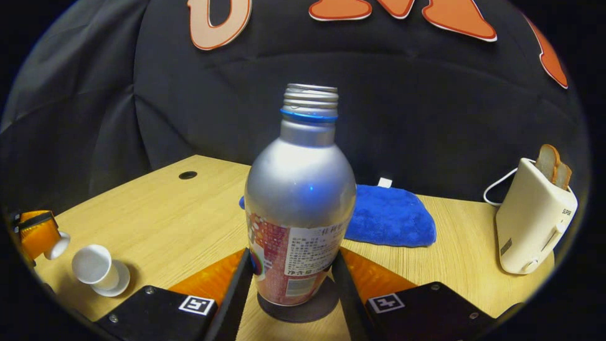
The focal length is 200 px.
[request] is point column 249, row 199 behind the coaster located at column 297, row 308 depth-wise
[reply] no
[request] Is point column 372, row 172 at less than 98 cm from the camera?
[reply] yes
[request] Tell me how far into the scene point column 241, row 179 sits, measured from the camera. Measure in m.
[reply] roughly 0.450 m
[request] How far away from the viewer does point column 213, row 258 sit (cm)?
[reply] roughly 22.2 cm
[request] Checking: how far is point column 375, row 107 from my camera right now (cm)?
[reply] roughly 33.9 cm
